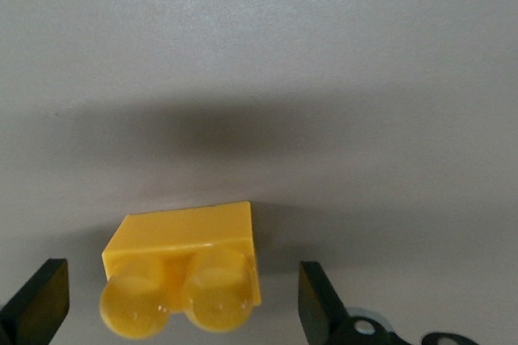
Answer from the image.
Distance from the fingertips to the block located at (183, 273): 0.4 centimetres.
